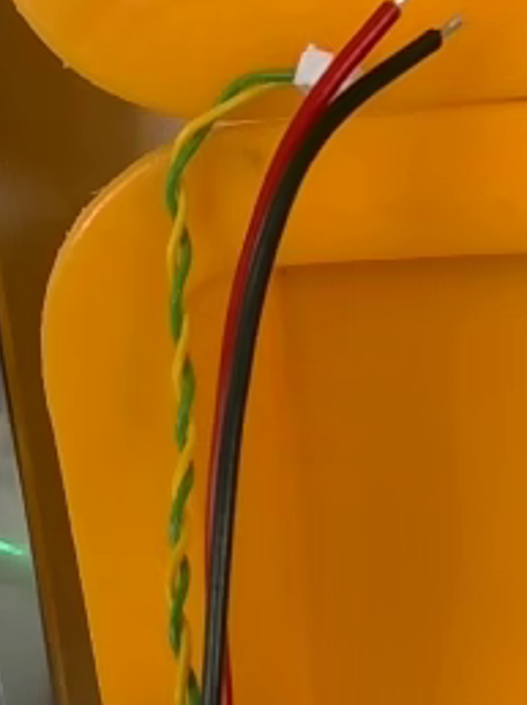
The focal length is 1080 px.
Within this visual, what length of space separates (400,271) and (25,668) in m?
0.094

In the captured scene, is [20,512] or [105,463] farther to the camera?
[20,512]

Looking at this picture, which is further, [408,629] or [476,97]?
[408,629]

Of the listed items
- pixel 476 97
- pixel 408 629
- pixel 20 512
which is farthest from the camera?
pixel 408 629

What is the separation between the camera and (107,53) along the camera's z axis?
0.381 feet

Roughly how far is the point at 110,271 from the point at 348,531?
95mm

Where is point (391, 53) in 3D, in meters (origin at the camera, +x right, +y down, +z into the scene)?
(0.014, -0.031, 0.121)

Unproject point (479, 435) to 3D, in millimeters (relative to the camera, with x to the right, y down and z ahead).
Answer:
(38, 15, 191)

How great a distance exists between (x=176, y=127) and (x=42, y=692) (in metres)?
0.100

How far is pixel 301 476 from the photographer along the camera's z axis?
0.198m

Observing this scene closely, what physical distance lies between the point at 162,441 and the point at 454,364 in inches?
2.94

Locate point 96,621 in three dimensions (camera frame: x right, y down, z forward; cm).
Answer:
(-2.2, 3.5, 13.8)

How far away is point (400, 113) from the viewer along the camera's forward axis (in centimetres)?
12.5

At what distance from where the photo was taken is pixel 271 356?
0.613ft

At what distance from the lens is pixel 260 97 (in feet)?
0.376

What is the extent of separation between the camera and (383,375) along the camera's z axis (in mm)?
190

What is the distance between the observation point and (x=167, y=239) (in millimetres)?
120

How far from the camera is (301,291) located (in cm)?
18.8

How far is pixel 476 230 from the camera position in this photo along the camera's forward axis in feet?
0.422

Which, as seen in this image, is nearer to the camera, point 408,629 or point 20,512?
point 20,512

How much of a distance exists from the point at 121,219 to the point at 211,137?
0.042 feet

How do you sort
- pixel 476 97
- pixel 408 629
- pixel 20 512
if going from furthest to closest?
1. pixel 408 629
2. pixel 20 512
3. pixel 476 97

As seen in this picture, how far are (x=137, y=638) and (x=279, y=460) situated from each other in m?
0.059
